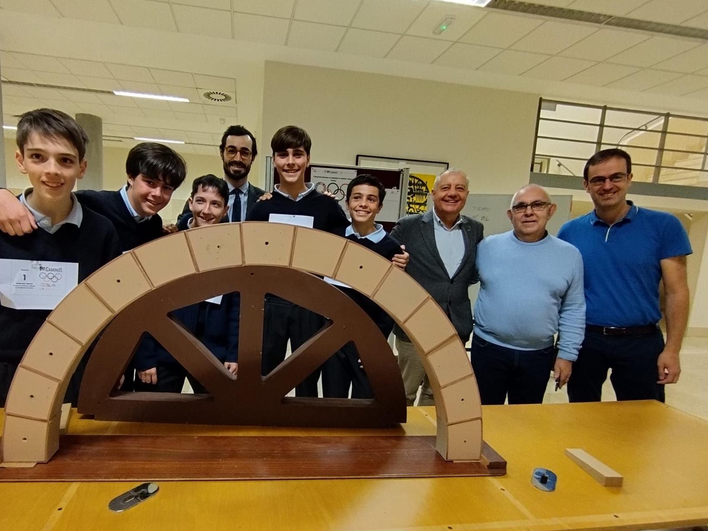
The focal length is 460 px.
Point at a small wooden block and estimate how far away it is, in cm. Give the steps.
Position in the image: (80, 314)
Edge pixels: (52, 311), (109, 318)
Span in the image = sqrt((109 - 52)**2 + (318 - 311)**2) = 57 px
True span ~ 11.1 cm
Depth = focal length * true span / span in the image = 460 * 11.1 / 57 = 89.6 cm
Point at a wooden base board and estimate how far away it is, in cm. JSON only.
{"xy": [240, 460], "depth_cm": 97.7}
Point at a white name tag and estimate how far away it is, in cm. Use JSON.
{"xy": [34, 283], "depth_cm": 117.3}
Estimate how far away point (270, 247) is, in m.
0.924
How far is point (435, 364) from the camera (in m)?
0.988
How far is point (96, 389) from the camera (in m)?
1.095
